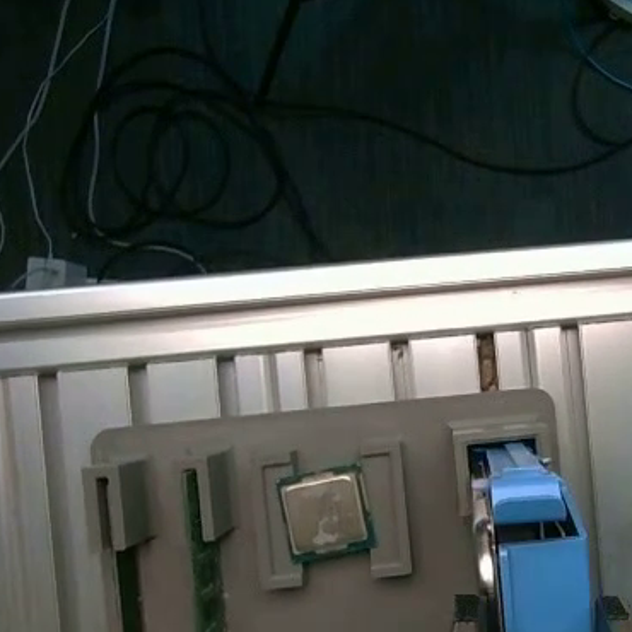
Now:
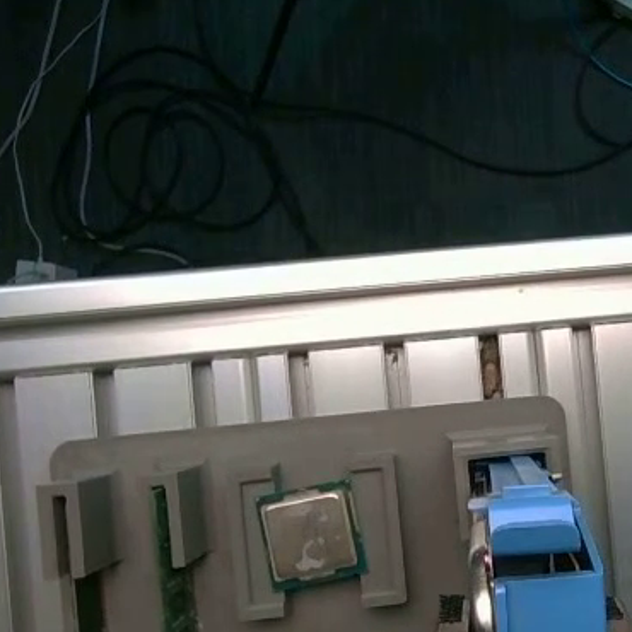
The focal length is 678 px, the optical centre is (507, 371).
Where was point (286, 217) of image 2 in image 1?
[289, 215]
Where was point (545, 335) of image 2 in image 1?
[537, 334]
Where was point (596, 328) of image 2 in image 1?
[583, 328]
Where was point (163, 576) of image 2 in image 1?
[193, 549]
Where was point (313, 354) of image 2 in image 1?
[326, 351]
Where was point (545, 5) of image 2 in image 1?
[543, 7]
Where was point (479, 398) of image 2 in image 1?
[476, 391]
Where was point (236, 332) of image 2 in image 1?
[256, 330]
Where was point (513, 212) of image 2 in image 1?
[511, 210]
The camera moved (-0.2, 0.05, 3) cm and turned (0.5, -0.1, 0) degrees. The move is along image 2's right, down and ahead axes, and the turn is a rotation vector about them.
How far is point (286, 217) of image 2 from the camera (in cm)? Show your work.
Same point in image 1: (289, 215)
Lens distortion: small
With the camera's turn undone = (289, 215) rotated by (-0.5, 0.1, 0) degrees = (291, 221)
Parallax in x = 291 - 286 = 5 px, too small to triangulate
Estimated depth: about 112.0 cm
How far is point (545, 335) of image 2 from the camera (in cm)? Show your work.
Same point in image 1: (537, 334)
Lens distortion: small
With the camera's turn undone = (537, 334) rotated by (-0.5, 0.1, 0) degrees = (538, 340)
Parallax in x = 538 - 545 = -7 px, too small to triangulate
Estimated depth: about 29.2 cm
